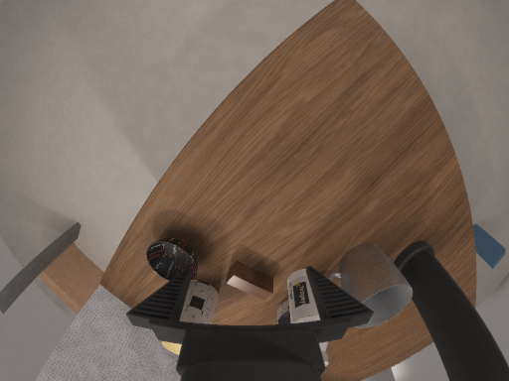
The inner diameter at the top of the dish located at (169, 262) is 78 mm.
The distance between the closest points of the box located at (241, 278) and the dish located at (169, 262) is 43 mm.
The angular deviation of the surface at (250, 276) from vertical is 1°.
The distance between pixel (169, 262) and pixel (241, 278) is 123 mm.
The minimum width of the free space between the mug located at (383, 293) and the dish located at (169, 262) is 175 mm.
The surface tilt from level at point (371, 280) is 87°.
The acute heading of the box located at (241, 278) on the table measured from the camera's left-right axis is 33°.
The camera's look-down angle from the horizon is 68°.
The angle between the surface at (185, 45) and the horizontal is 0°.
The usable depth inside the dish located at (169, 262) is 29 mm.
